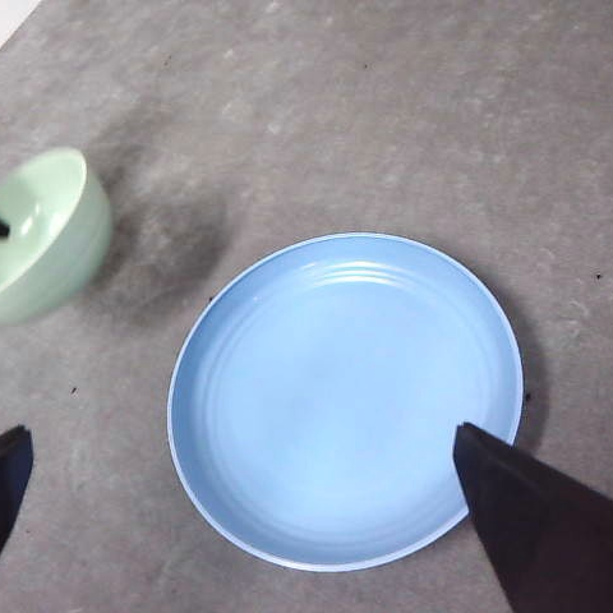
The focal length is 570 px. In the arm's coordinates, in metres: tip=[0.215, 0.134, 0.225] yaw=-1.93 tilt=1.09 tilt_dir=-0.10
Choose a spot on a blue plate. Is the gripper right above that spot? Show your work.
Blue plate: at (330, 373)
Going straight down, the gripper lands at: (428, 611)
Offset right in the image ≈ -0.031 m
Offset up in the image ≈ 0.127 m
Image right, in the arm's axes = (cos(yaw), sin(yaw)) = (cos(-1.93), sin(-1.93)) = (-0.352, -0.936)
Image up, in the arm's axes = (-sin(yaw), cos(yaw)) = (0.936, -0.352)
Move = offset right × image right + offset up × image up = -0.031 × (-0.352, -0.936) + 0.127 × (0.936, -0.352) = (0.130, -0.016) m
Target = tip + move = (0.215, 0.134) + (0.130, -0.016) = (0.345, 0.118) m
Length of the move = √(0.130² + (-0.016)²) = 0.131 m
Lined up (within 0.02 m)? 0.131 ≥ 0.02, so no
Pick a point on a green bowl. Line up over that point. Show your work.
Green bowl: at (37, 258)
Going straight down, the gripper lands at: (428, 611)
Offset right in the image ≈ -0.158 m
Offset up in the image ≈ 0.166 m
Image right, in the arm's axes = (cos(yaw), sin(yaw)) = (cos(-1.93), sin(-1.93)) = (-0.352, -0.936)
Image up, in the arm's axes = (-sin(yaw), cos(yaw)) = (0.936, -0.352)
Move = offset right × image right + offset up × image up = -0.158 × (-0.352, -0.936) + 0.166 × (0.936, -0.352) = (0.211, 0.089) m
Target = tip + move = (0.215, 0.134) + (0.211, 0.089) = (0.426, 0.223) m
Length of the move = √(0.211² + 0.089²) = 0.229 m
Lined up already (within 0.02 m)? 0.229 ≥ 0.02, so no
